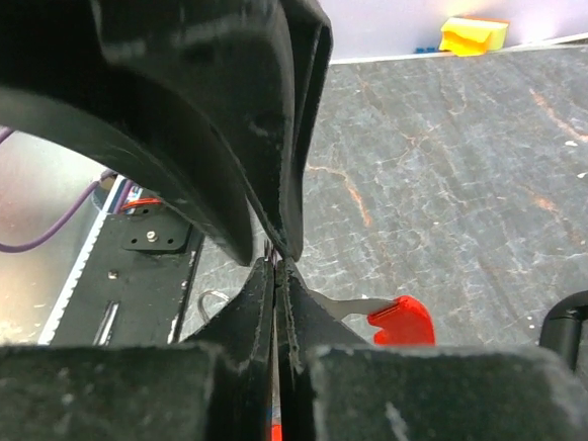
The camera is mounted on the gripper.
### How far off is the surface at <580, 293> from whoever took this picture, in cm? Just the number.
33.3

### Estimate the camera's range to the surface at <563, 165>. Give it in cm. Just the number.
45.2

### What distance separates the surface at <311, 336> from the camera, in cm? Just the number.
8.2

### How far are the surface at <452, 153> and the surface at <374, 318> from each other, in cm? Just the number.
35.9

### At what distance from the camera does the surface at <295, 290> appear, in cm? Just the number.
11.0

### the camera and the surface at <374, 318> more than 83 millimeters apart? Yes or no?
Yes

